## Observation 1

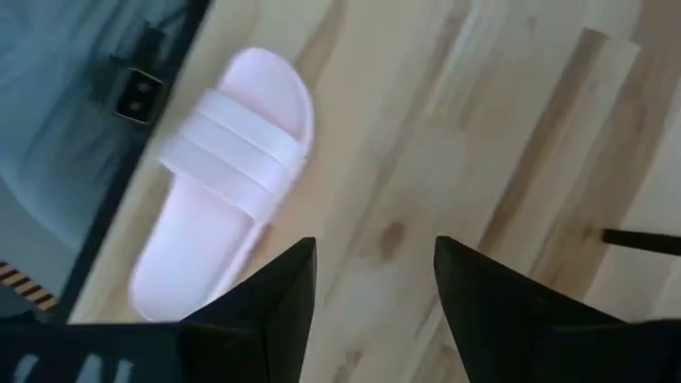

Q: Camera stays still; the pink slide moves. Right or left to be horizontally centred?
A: right
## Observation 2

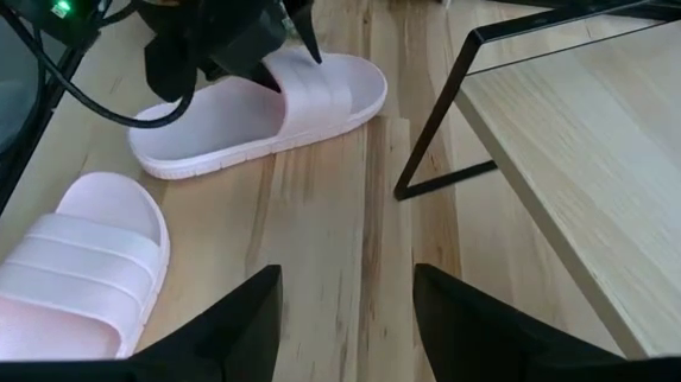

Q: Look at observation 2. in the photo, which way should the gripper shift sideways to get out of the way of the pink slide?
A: right
